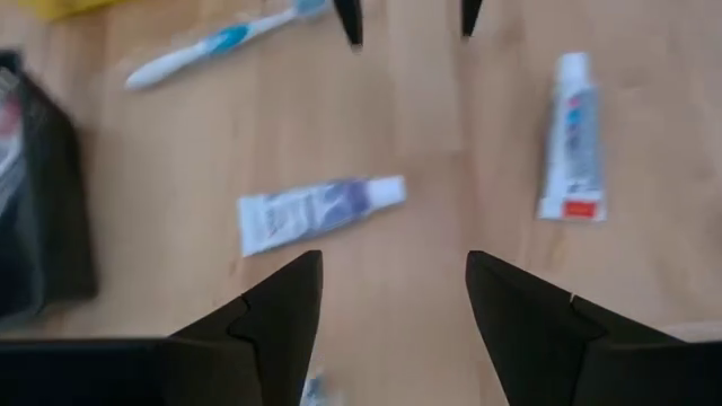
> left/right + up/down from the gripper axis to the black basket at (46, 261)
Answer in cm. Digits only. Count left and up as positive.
16.4, -2.9
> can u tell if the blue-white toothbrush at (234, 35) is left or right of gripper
left
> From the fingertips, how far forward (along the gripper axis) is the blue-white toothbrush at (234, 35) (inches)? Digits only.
7.0
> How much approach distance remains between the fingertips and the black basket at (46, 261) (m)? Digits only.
0.058
